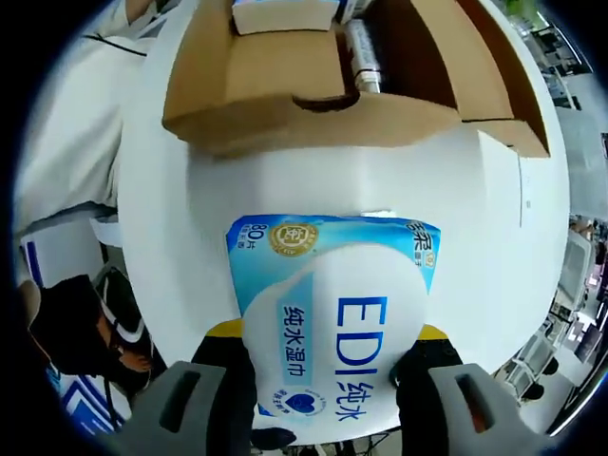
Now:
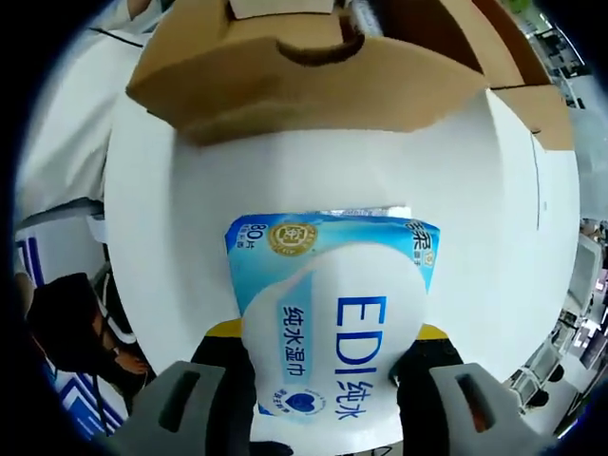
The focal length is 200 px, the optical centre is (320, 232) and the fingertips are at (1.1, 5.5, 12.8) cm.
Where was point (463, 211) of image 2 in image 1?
[447, 212]
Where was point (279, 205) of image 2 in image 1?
[279, 207]
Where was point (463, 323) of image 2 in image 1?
[459, 319]
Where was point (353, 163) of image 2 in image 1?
[348, 174]
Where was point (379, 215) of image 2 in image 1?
[376, 216]
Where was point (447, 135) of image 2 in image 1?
[434, 149]
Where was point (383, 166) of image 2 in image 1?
[374, 176]
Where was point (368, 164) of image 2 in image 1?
[362, 173]
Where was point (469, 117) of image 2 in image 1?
[454, 134]
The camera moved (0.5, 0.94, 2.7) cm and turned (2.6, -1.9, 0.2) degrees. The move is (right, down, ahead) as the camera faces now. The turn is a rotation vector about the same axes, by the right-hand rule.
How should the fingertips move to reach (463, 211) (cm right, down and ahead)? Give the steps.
In image 1: (447, 212)
Lens distortion: too large to triangulate
Depth ≈ 14.9 cm
Right of the camera ≈ 13.1 cm
Down from the camera ≈ -2.0 cm
From the fingertips = (right, down, depth) - fingertips = (13.1, -2.0, 14.9) - (1.1, 5.5, 12.8) = (12.0, -7.5, 2.1) cm
Between the fingers? no
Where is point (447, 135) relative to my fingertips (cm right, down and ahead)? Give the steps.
In image 1: (434, 149)
Lens distortion: too large to triangulate
Depth ≈ 13.8 cm
Right of the camera ≈ 11.5 cm
Down from the camera ≈ -8.8 cm
From the fingertips = (right, down, depth) - fingertips = (11.5, -8.8, 13.8) - (1.1, 5.5, 12.8) = (10.4, -14.3, 1.0) cm
Between the fingers? no
